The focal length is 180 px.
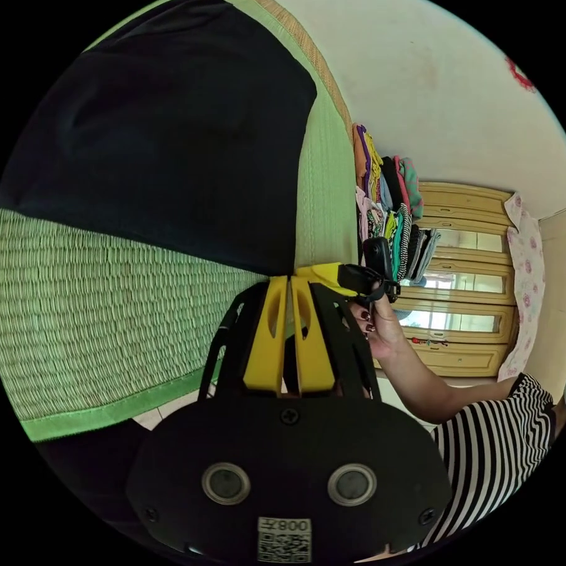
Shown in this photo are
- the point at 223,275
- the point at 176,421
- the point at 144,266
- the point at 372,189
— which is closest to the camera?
the point at 176,421

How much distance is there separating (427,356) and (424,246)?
1052mm

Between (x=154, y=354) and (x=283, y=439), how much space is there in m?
0.094

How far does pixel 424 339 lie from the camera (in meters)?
1.248

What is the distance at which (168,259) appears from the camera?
3.84 inches

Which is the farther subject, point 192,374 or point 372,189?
point 372,189

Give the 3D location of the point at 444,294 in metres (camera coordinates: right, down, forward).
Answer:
(1.429, 0.101, 1.150)

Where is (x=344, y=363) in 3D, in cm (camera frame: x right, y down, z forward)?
(2.6, 3.4, 6.7)

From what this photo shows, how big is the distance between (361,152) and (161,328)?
3.315 feet

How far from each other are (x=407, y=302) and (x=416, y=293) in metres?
0.110

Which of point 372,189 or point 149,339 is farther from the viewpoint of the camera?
point 372,189

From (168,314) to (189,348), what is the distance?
3.0 cm

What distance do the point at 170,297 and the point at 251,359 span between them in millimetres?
70

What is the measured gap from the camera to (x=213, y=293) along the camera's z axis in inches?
5.13

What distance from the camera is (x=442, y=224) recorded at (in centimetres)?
108.4

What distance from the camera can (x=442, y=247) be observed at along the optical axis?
112.5cm

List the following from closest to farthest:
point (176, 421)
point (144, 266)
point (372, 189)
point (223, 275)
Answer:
point (176, 421)
point (144, 266)
point (223, 275)
point (372, 189)

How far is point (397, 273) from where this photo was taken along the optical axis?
0.682m

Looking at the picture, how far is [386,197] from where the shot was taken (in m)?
0.978

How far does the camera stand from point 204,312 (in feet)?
0.403

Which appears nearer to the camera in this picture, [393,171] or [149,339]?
[149,339]

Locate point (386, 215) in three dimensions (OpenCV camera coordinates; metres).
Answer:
(0.475, -0.311, 0.695)

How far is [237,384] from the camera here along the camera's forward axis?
0.061 m
